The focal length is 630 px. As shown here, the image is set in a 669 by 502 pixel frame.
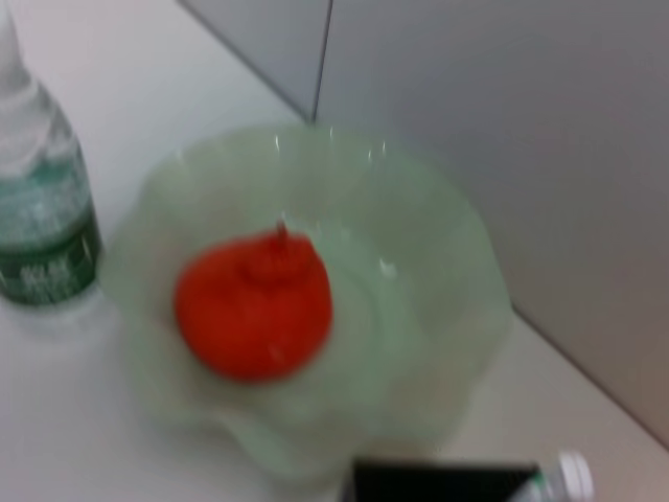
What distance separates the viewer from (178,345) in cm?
33.7

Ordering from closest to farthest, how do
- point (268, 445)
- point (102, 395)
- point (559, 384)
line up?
point (268, 445)
point (102, 395)
point (559, 384)

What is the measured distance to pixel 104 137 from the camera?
45.6 cm

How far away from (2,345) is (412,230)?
0.246m

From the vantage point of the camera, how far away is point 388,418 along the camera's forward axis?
34.6 cm

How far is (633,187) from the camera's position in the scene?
12.10 inches

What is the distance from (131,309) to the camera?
322 millimetres

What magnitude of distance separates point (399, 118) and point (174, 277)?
17.4cm

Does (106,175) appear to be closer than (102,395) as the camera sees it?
No

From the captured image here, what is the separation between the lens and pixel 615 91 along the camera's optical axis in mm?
292

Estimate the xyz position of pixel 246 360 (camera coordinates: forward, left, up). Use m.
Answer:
(0.327, 0.049, -0.056)

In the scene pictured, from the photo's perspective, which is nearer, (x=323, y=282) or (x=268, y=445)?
(x=268, y=445)

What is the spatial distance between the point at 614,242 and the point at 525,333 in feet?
0.325

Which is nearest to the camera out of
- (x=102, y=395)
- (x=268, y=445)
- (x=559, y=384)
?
(x=268, y=445)

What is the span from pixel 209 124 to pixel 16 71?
0.792 ft

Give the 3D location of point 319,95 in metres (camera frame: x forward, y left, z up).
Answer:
(0.463, 0.016, 0.114)

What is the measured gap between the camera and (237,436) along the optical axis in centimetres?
28.7

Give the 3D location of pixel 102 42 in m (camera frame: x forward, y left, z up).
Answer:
(0.516, 0.192, 0.169)

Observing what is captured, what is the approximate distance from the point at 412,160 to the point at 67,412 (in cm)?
25.1

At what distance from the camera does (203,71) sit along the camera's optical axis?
1.688 feet

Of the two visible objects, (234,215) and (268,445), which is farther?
(234,215)

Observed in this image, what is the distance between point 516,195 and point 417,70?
94 mm

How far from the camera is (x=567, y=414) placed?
0.378 m
